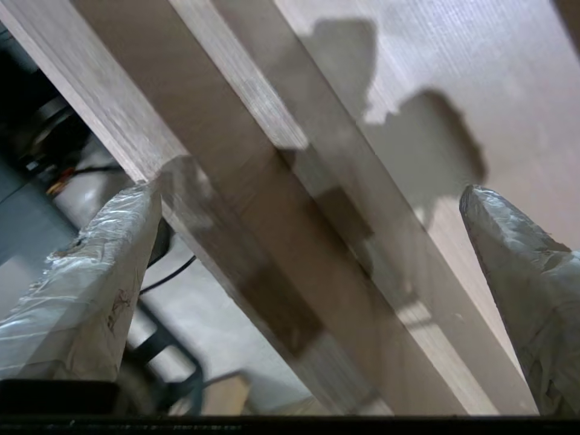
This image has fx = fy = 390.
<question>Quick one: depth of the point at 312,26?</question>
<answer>264 millimeters or so.</answer>
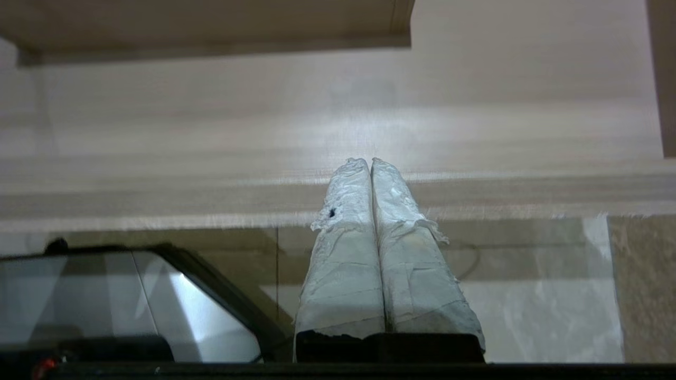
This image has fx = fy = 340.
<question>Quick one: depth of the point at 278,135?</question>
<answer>323 millimeters or so.</answer>
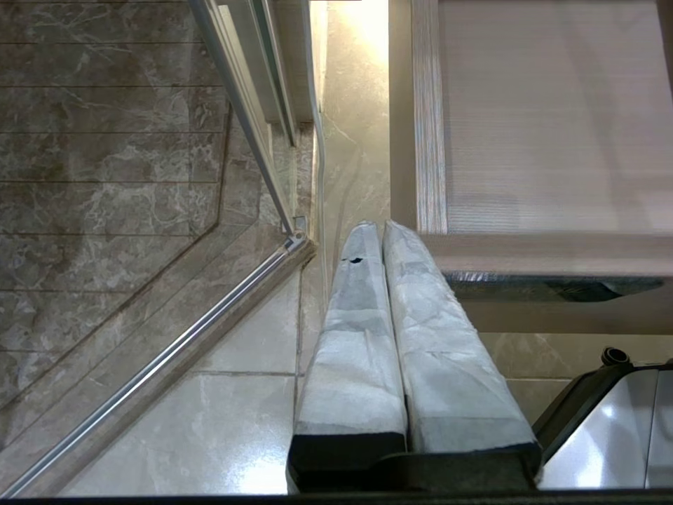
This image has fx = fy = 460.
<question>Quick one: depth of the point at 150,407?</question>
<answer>516 millimeters or so.</answer>
